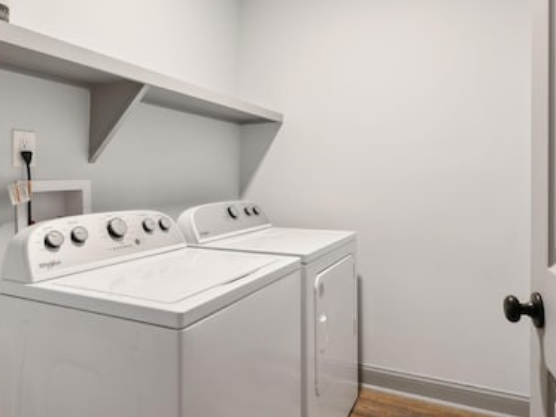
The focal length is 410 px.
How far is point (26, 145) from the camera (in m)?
1.331
